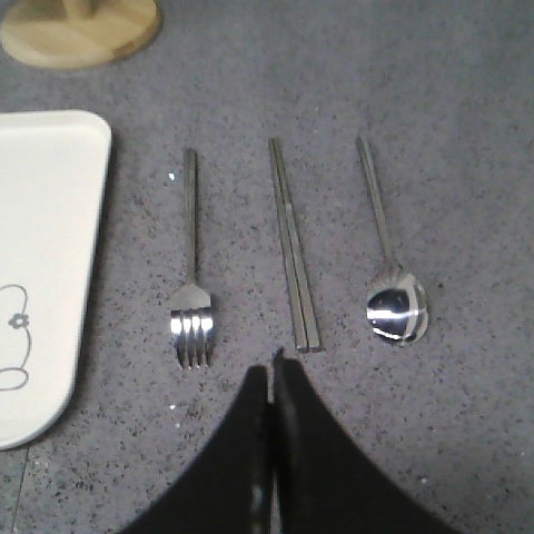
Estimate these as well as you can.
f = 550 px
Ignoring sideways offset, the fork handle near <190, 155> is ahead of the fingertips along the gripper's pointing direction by 0.317 metres.
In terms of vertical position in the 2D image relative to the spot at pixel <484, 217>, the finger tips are further down.
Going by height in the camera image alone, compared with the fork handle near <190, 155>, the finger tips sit lower.
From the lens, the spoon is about 0.327 metres away.
